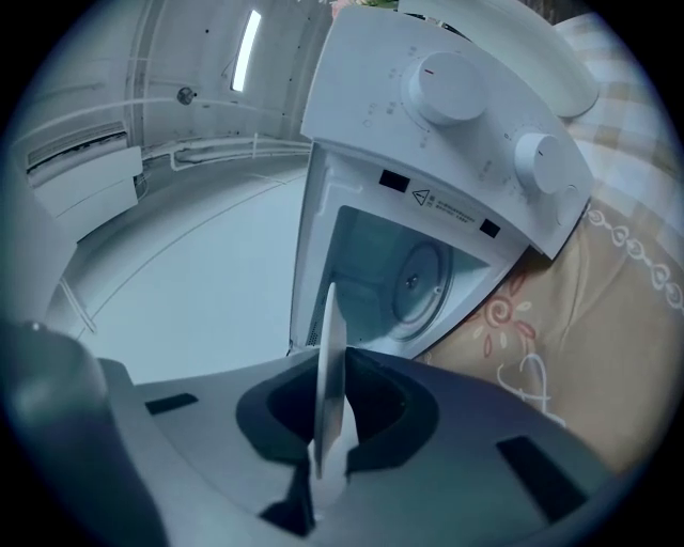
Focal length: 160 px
What distance is pixel <317, 276> from the camera at?

188 millimetres.

What distance is pixel <481, 272> from the camera at?

152 millimetres.

What distance is pixel <431, 285> from the camera at?

250 millimetres.

What distance is pixel <283, 236> from the camera at?

1210 millimetres.

What distance is pixel <470, 360> from the camera at?

166 millimetres.

What distance is pixel <202, 238> from the camera at?

952 millimetres.

Depth reading at pixel <415, 225>?

132 millimetres.

